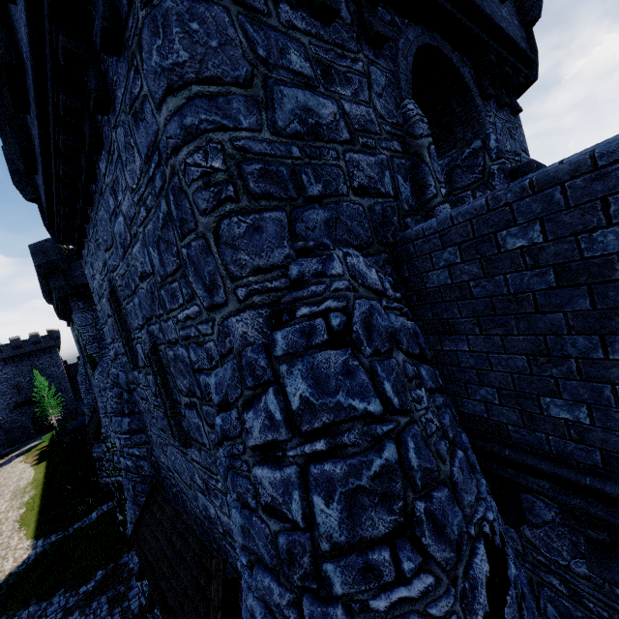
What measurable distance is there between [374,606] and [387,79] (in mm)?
5832

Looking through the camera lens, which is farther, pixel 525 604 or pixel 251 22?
pixel 525 604

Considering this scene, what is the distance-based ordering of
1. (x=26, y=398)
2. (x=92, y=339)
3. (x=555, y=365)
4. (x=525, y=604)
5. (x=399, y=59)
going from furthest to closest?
(x=26, y=398) → (x=92, y=339) → (x=399, y=59) → (x=525, y=604) → (x=555, y=365)

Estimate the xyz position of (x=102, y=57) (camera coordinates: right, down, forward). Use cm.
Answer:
(-253, -307, 377)

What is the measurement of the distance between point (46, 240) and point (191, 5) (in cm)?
1938

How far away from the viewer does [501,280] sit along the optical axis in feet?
9.12

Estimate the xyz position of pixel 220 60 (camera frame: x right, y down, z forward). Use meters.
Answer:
(-0.78, -2.16, 2.69)

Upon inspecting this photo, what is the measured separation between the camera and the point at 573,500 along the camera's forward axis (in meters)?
2.82

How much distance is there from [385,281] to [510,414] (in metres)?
1.80

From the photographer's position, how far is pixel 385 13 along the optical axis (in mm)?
4625

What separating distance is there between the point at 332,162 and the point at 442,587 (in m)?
3.91

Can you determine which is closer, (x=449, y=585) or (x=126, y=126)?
(x=449, y=585)

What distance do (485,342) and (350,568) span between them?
7.51 ft

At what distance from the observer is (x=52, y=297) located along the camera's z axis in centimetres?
2270

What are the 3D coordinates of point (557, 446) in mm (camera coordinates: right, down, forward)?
(2200, 1213, 2744)

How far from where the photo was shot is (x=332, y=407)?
7.63 feet

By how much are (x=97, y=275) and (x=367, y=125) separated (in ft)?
25.5

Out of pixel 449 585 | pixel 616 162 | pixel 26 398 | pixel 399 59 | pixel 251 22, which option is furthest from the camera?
pixel 26 398

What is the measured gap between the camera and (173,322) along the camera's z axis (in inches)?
167

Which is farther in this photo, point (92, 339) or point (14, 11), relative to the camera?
point (92, 339)

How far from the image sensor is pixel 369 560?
7.33 ft

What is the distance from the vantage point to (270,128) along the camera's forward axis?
2916 millimetres

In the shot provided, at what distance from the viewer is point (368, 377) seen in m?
2.44
